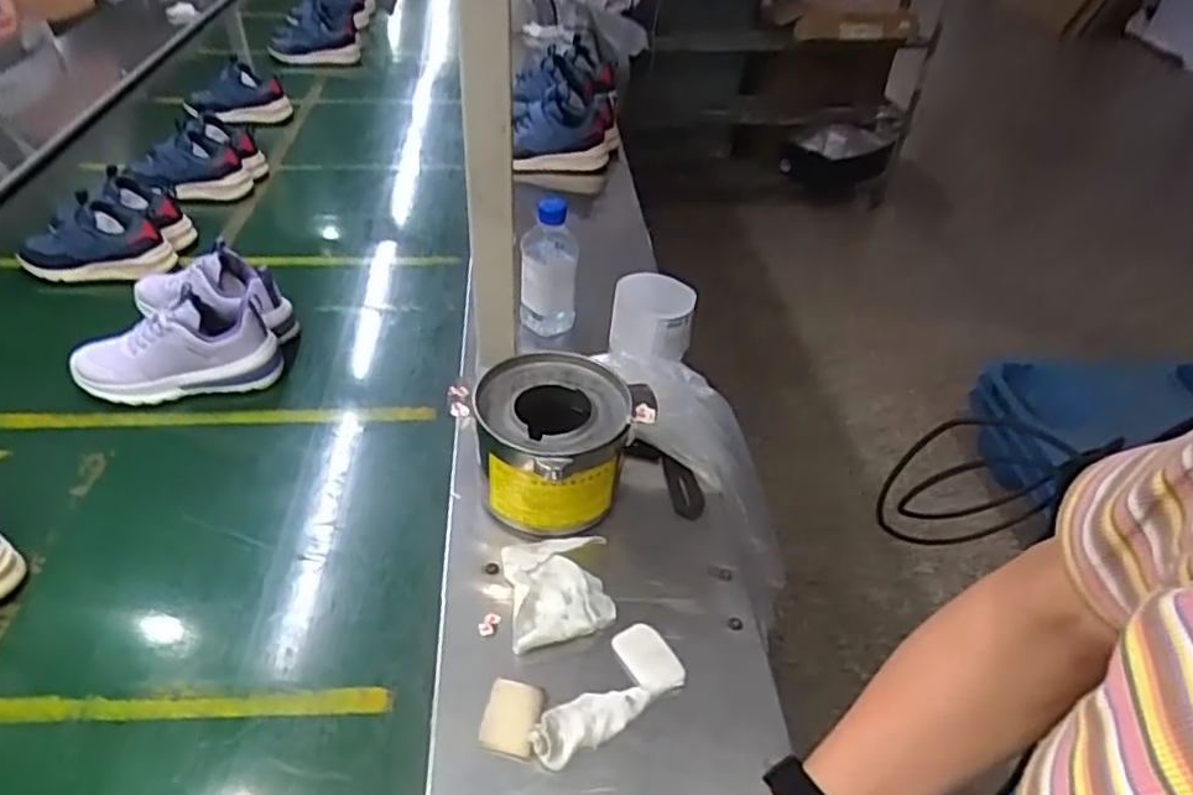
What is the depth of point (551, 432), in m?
0.643
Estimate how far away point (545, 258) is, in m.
0.880
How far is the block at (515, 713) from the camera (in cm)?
55.4
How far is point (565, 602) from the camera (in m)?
0.632
